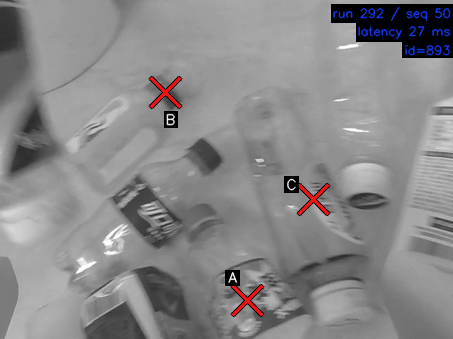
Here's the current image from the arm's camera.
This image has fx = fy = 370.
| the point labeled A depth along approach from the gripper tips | 8 cm |
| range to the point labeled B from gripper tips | 30 cm |
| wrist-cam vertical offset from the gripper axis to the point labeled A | down: 10 cm |
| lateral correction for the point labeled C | right |
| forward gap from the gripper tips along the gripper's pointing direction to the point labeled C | 12 cm |
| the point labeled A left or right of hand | right |
